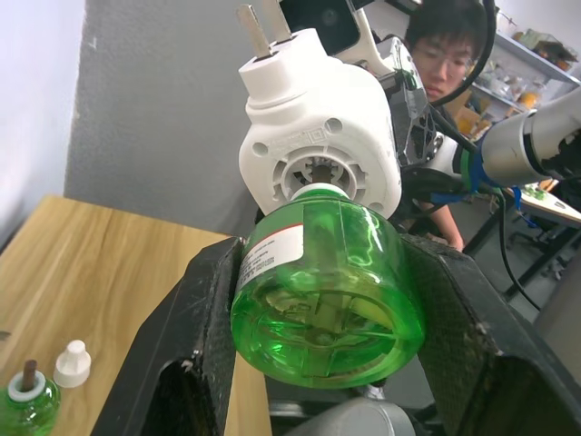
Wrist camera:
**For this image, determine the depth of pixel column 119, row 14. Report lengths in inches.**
21.3 in

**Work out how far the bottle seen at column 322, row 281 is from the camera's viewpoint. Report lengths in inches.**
2.7 in

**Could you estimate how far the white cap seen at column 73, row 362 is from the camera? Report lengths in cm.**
27.7 cm

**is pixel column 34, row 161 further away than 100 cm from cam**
no

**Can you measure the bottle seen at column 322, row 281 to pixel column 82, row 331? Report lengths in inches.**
13.5 in

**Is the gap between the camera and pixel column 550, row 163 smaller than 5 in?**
no

